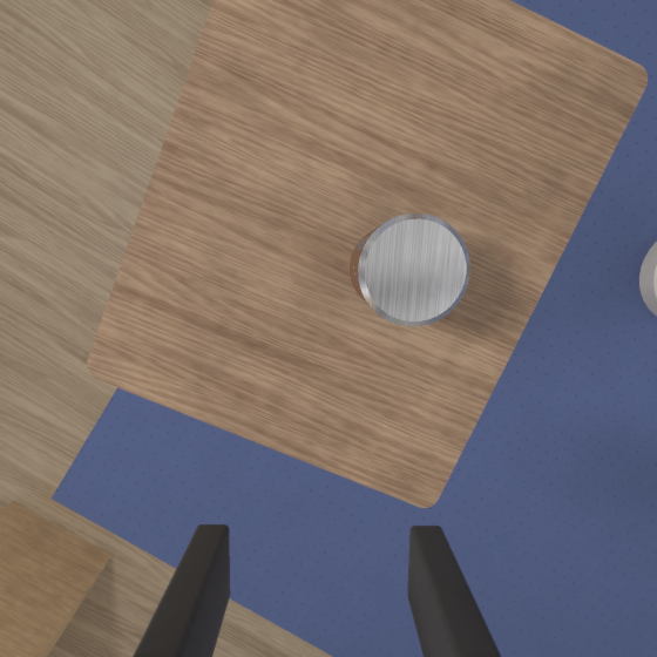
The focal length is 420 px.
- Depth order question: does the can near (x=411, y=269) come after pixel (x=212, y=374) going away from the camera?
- no
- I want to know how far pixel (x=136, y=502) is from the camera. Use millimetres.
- 418 millimetres
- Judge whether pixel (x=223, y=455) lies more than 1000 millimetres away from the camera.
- no
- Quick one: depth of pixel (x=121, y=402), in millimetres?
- 402 millimetres
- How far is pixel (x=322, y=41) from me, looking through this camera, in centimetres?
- 35.4 centimetres
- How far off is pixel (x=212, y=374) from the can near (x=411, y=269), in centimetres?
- 21.9 centimetres
